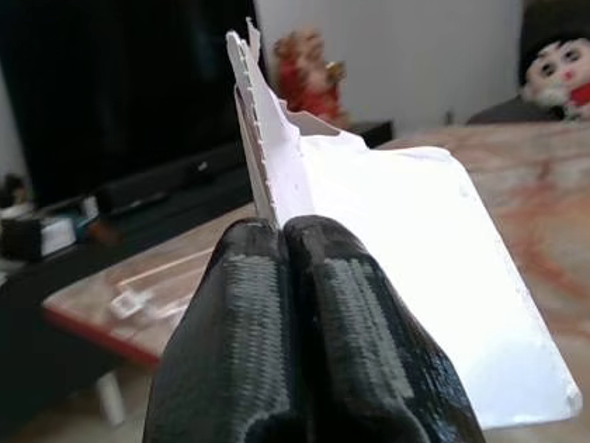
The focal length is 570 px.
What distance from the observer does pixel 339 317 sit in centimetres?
6.8

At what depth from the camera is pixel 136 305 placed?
1.738 feet

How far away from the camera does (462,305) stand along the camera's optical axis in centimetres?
15.2

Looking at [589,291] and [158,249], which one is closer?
[589,291]

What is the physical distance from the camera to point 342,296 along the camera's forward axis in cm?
7.0

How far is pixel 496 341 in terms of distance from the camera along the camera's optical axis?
0.146 m

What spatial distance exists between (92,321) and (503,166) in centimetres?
60.5

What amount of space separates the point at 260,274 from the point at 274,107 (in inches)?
3.51

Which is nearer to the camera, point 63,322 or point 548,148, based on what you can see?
point 63,322

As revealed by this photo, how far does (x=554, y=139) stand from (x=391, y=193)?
2.816 ft

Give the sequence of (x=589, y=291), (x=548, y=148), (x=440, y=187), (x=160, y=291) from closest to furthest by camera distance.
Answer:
(x=440, y=187) → (x=589, y=291) → (x=160, y=291) → (x=548, y=148)

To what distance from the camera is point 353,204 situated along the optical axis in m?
0.168

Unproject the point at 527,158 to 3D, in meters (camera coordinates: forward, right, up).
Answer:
(0.868, 0.337, 0.094)

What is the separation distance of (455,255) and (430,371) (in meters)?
0.105

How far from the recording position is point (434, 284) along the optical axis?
0.510 feet

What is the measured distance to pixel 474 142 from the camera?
3.182 feet

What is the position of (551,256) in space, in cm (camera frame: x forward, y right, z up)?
(51.1, 21.6, -2.9)
